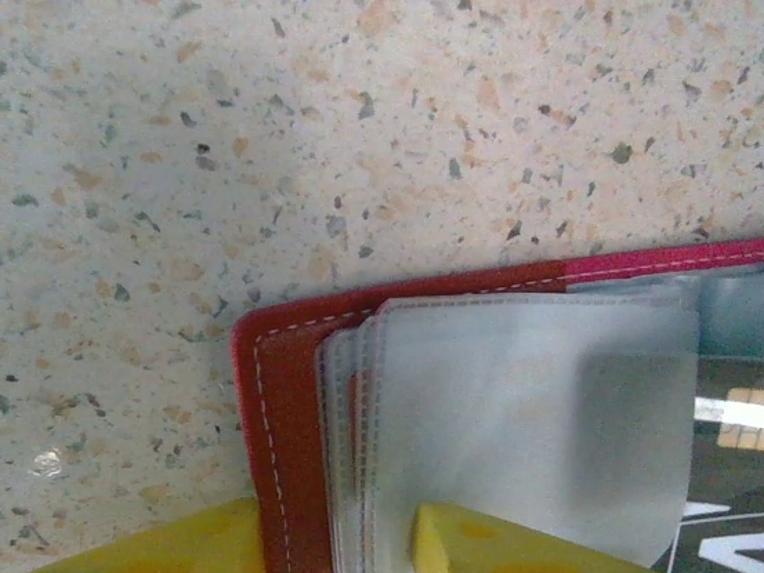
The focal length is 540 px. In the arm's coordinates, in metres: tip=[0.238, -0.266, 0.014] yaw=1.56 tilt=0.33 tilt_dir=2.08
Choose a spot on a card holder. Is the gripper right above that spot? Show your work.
Card holder: pixel (289, 414)
Spot straight below the gripper: (344, 528)
Gap right in the picture: about -0.008 m
Gap up in the picture: about 0.023 m
Picture right, in the arm's axes = (cos(yaw), sin(yaw)) = (cos(1.56), sin(1.56)) = (0.011, 1.000)
Picture up, in the arm's axes = (-sin(yaw), cos(yaw)) = (-1.000, 0.011)
Move = gap right * picture right + gap up * picture up = -0.008 * (0.011, 1.000) + 0.023 * (-1.000, 0.011) = (-0.023, -0.008) m
New position = tip + move = (0.238, -0.266) + (-0.023, -0.008) = (0.215, -0.274) m
Length of the move = sqrt((-0.023)^2 + (-0.008)^2) = 0.024 m
Lined up (within 0.02 m)? 0.024 >= 0.02, so no
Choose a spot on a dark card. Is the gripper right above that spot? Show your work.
Dark card: pixel (738, 510)
Spot straight below the gripper: (344, 528)
Gap right in the picture: about 0.068 m
Gap up in the picture: about 0.001 m
Picture right, in the arm's axes = (cos(yaw), sin(yaw)) = (cos(1.56), sin(1.56)) = (0.011, 1.000)
Picture up, in the arm's axes = (-sin(yaw), cos(yaw)) = (-1.000, 0.011)
Move = gap right * picture right + gap up * picture up = 0.068 * (0.011, 1.000) + 0.001 * (-1.000, 0.011) = (0.000, 0.068) m
New position = tip + move = (0.238, -0.266) + (0.000, 0.068) = (0.238, -0.198) m
Length of the move = sqrt(0.000^2 + 0.068^2) = 0.068 m
Lined up (within 0.02 m)? 0.068 >= 0.02, so no
